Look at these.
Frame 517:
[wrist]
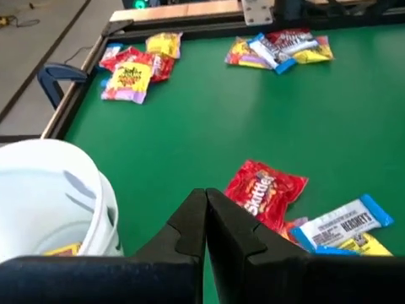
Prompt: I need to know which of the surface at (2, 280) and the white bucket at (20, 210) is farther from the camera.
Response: white bucket at (20, 210)

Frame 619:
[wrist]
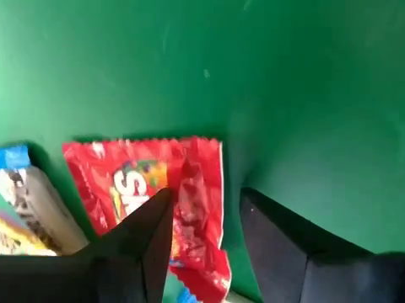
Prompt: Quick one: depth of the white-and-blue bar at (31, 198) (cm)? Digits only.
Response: 13.0

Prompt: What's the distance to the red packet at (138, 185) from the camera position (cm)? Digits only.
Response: 10.8

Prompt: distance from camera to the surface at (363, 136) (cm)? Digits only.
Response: 8.9

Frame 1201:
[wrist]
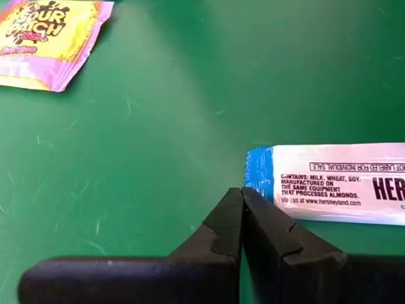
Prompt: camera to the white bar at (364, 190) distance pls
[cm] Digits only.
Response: 9.5

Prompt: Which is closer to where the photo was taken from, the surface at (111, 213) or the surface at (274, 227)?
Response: surface at (274, 227)

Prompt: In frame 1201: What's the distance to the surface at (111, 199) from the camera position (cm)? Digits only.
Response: 12.2

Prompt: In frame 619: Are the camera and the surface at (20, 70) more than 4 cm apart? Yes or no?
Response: yes

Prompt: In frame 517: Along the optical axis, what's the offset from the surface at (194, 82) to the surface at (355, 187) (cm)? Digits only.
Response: -15.3

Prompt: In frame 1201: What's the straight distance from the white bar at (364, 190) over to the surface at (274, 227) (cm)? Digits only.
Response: 4.8

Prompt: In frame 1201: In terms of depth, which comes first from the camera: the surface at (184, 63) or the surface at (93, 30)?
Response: surface at (184, 63)

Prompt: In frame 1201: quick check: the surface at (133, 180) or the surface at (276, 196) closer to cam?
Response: surface at (276, 196)

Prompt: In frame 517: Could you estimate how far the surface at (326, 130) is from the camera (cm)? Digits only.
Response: 35.9

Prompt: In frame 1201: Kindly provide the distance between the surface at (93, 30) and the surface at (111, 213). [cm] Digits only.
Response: 12.8

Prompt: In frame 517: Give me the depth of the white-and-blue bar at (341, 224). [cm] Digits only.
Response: 26.5

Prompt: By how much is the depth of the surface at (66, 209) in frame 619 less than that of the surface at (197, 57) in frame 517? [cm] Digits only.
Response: 36.6

